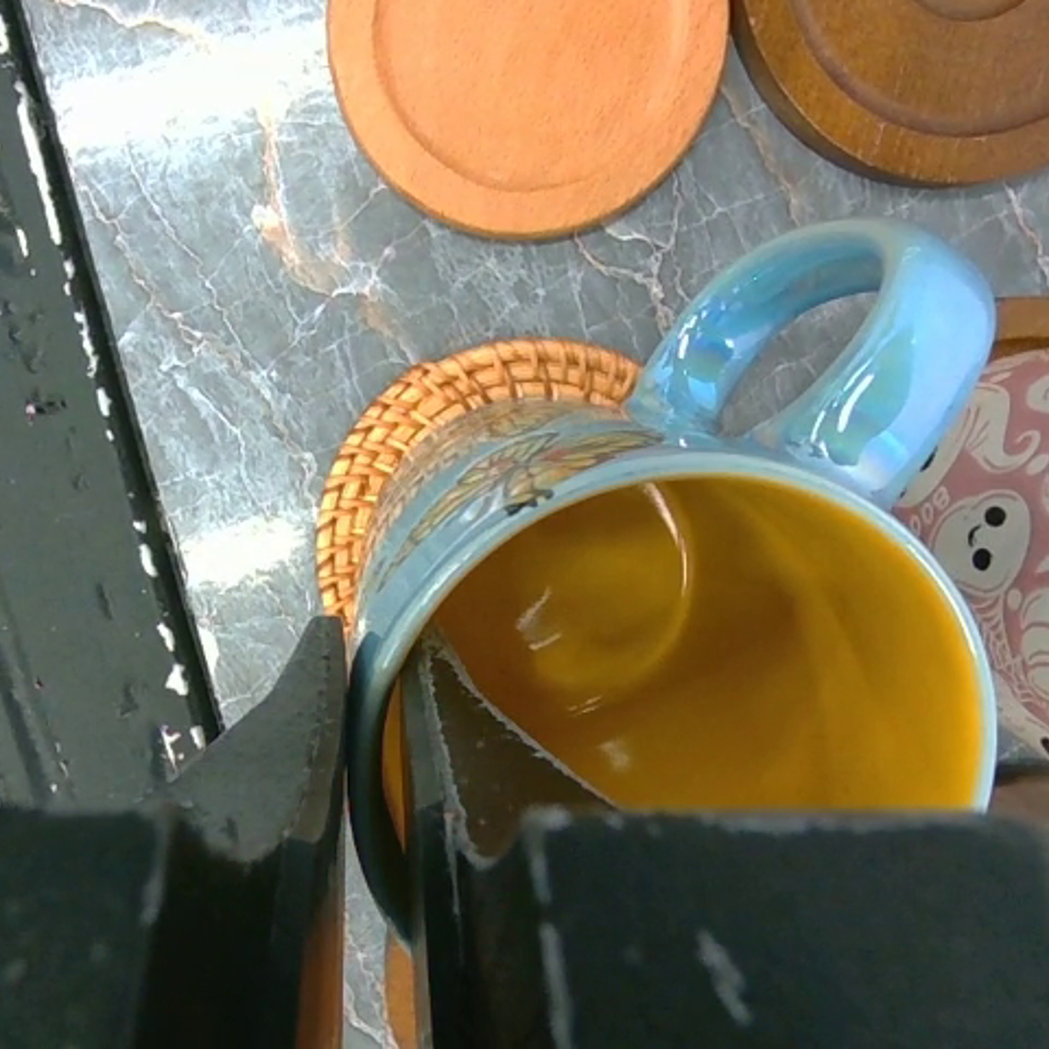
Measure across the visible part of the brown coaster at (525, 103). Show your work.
Real size ≈ 8.1 cm
Edges: (346, 119), (702, 119)
Size in pixels = 702 − 346 = 356 px
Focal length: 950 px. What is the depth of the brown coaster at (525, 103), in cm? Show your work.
Distance = focal length × real size ÷ size in pixels = 950 × 8.1 ÷ 356 = 21.6 cm
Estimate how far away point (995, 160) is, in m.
0.214
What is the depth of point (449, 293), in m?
0.229
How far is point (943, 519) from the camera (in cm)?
19.4
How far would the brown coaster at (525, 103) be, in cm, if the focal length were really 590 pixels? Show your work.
Distance = focal length × real size ÷ size in pixels = 590 × 8.1 ÷ 356 = 13.4 cm
